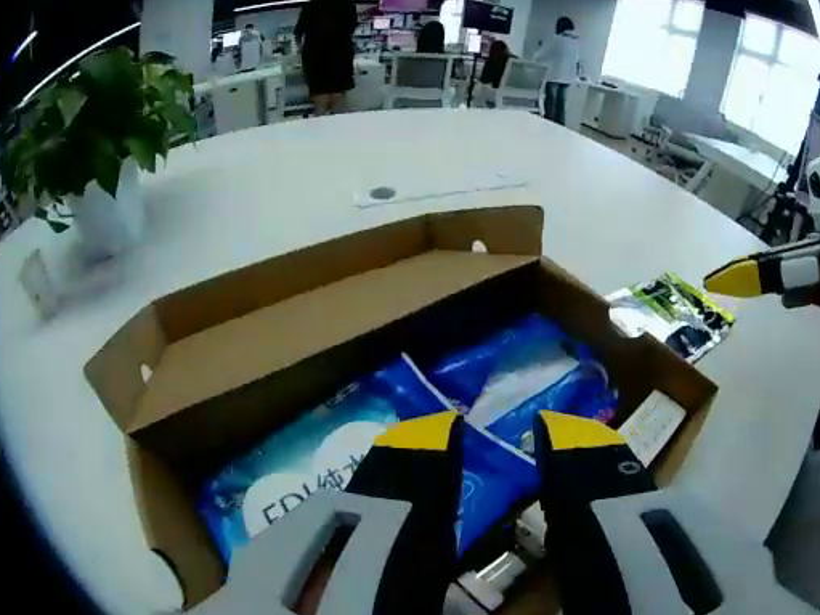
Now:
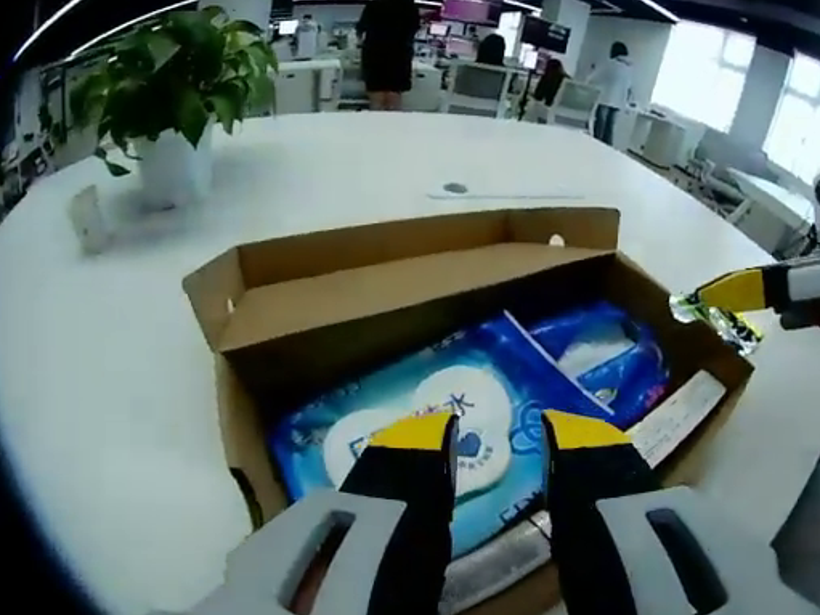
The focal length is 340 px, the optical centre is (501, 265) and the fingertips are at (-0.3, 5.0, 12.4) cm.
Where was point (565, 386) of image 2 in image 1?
[475, 438]
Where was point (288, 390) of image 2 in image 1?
[202, 458]
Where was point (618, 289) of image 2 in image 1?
[551, 299]
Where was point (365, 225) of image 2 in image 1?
[276, 257]
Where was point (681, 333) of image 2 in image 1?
[626, 349]
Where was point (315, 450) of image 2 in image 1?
[238, 513]
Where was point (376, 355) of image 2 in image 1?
[276, 414]
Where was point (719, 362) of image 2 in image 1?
[675, 380]
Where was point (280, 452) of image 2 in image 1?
[207, 515]
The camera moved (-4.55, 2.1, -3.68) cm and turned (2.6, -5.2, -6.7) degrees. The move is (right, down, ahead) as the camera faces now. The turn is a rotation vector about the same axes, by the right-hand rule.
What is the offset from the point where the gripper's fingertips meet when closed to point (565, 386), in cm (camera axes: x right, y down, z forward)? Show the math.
Match in image 1: (475, 438)
Lens distortion: too large to triangulate
Depth by eye: about 18.8 cm
Right of the camera: about 3.8 cm
Down from the camera: about 7.1 cm
Offset = (right, down, depth) - fingertips = (3.8, 7.1, 18.8) - (-0.3, 5.0, 12.4) = (4.1, 2.1, 6.4) cm
Between the fingers? no
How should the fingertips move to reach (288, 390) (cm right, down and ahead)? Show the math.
Match in image 1: (202, 458)
Lens distortion: too large to triangulate
Depth by eye: about 15.4 cm
Right of the camera: about -12.0 cm
Down from the camera: about 7.1 cm
Offset = (right, down, depth) - fingertips = (-12.0, 7.1, 15.4) - (-0.3, 5.0, 12.4) = (-11.7, 2.1, 3.0) cm
Between the fingers? no
